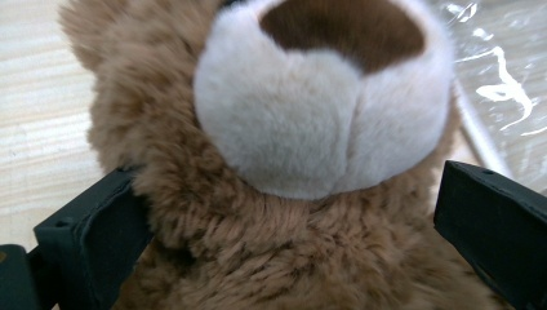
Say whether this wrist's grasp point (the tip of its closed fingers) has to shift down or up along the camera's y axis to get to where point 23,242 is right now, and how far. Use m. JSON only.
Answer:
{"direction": "down", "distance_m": 0.041}

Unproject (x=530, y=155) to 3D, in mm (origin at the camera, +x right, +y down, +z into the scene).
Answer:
(172, 0, 185)

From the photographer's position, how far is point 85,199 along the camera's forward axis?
0.214 ft

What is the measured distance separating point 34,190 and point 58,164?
1.9 cm

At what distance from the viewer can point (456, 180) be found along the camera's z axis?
85 mm

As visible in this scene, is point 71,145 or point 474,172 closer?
point 474,172

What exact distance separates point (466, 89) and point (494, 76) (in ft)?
0.088

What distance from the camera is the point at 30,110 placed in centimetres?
17.9

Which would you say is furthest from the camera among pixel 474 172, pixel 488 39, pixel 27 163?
pixel 488 39

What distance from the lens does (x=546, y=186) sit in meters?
0.179

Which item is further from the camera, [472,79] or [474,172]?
[472,79]

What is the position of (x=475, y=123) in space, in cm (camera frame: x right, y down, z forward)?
(13.9, -2.2, 19.1)

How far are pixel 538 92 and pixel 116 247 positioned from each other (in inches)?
10.82

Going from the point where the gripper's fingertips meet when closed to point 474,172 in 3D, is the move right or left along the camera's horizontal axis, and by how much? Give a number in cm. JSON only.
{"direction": "right", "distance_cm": 4.9}

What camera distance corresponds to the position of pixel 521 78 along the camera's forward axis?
20.5 cm

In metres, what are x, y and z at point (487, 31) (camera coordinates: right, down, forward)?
(0.168, -0.098, 0.219)

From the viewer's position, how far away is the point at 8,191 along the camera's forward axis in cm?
16.3

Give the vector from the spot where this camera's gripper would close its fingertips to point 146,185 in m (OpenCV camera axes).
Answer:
(-0.044, 0.001, -0.037)

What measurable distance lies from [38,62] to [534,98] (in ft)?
1.150

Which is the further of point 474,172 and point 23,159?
point 23,159

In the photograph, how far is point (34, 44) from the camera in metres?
0.195

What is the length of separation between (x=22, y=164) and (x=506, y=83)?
0.330 m

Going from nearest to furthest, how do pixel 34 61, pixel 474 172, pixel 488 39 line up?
pixel 474 172 < pixel 34 61 < pixel 488 39

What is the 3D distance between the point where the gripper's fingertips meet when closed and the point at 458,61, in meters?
0.178

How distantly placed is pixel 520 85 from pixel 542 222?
198mm

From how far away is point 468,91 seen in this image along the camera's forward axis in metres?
0.200

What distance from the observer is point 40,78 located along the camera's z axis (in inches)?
7.36
